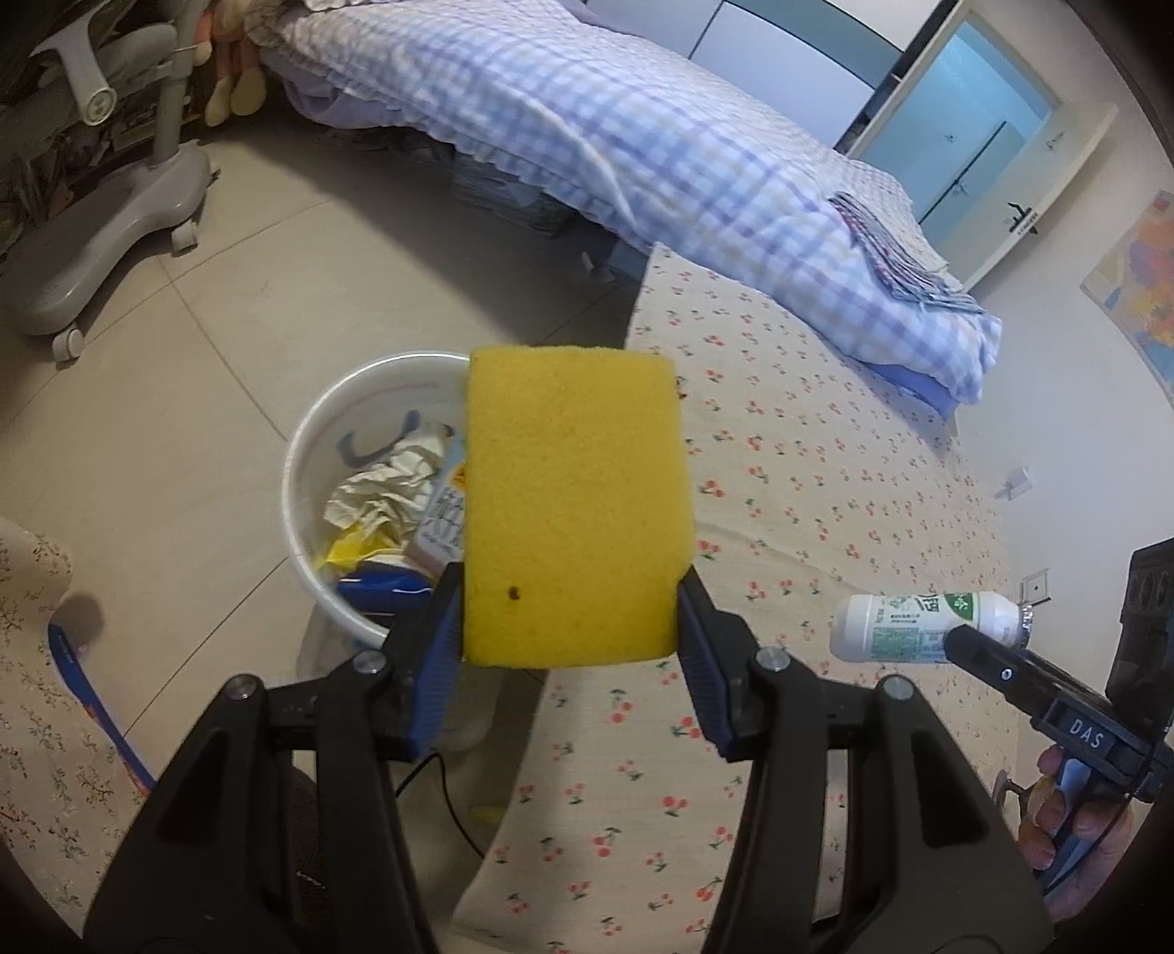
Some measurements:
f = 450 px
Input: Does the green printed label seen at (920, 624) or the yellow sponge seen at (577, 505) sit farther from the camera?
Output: the green printed label
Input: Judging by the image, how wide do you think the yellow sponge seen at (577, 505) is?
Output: Close to 5.8 centimetres.
